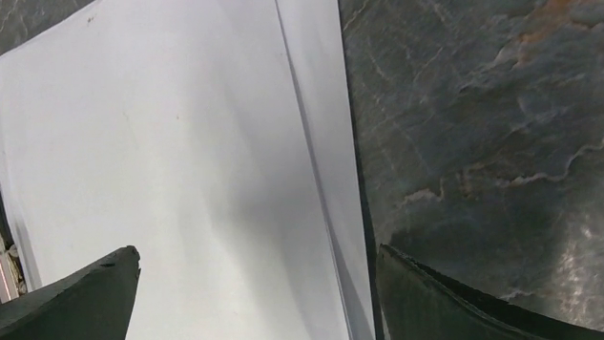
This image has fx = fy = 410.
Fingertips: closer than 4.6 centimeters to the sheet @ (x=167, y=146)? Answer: no
